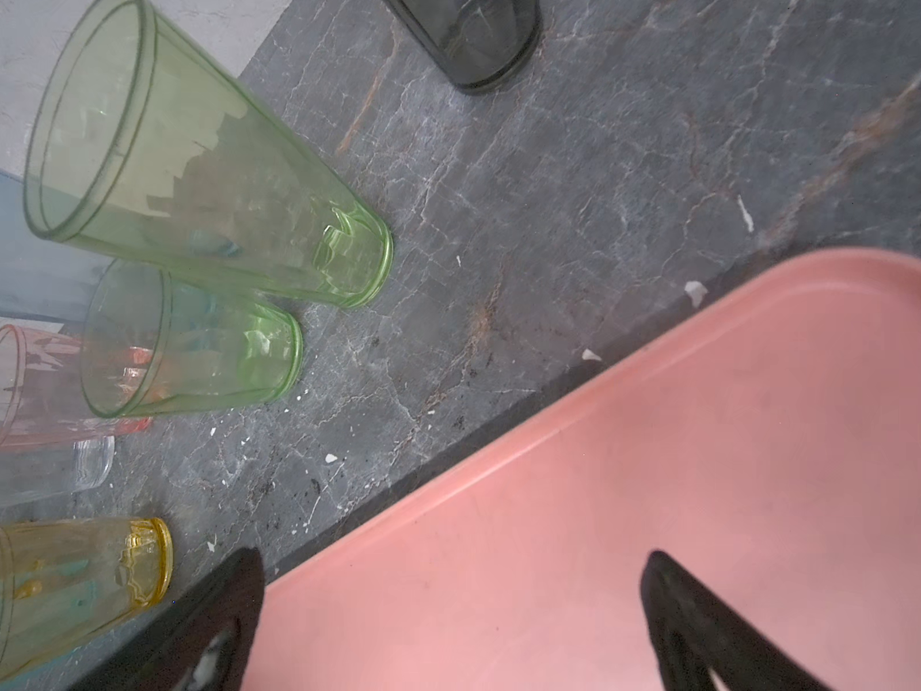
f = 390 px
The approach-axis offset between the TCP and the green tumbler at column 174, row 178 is 0.077 meters.
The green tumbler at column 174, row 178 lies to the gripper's left.
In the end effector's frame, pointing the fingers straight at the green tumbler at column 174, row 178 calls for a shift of 0.090 meters to the left and 0.076 meters up.
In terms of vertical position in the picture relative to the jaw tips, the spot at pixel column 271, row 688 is further down.
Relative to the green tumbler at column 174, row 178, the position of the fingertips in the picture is lower.
